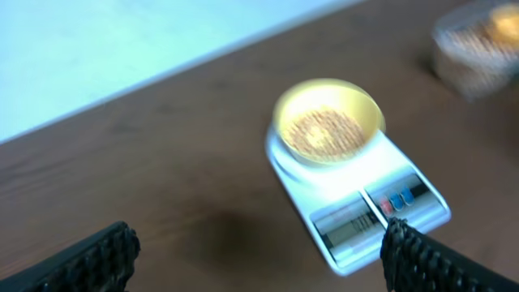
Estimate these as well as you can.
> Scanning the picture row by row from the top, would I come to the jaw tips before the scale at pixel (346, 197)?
No
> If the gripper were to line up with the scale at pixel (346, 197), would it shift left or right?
Right
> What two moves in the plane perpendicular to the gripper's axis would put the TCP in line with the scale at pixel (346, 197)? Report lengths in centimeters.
Right 9.9 cm, then down 11.5 cm
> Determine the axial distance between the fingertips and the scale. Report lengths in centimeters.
Roughly 17.7 cm
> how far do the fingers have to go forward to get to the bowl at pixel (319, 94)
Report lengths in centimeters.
Roughly 26.7 cm
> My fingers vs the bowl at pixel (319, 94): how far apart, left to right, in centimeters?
Right 7.6 cm
